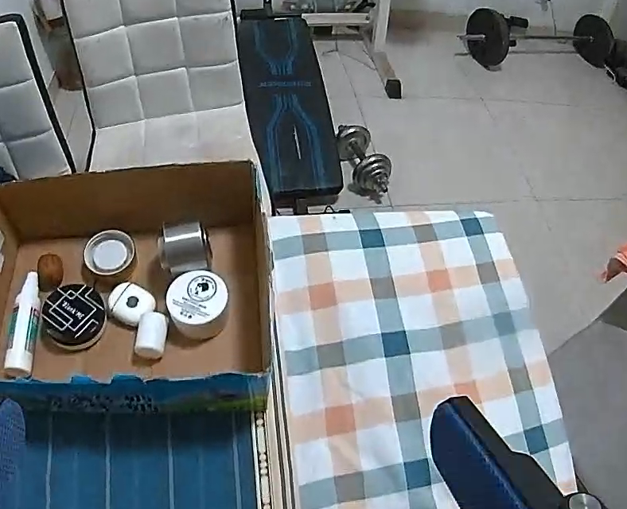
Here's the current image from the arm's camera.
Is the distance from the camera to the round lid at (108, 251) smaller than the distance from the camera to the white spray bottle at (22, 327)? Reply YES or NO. NO.
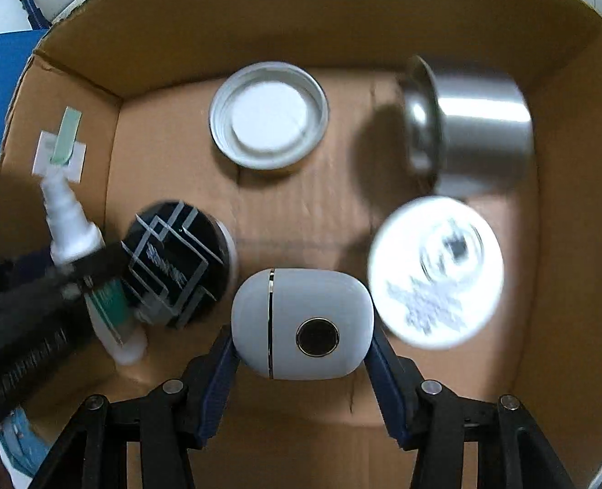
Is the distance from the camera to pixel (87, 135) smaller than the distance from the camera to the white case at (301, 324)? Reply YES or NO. NO.
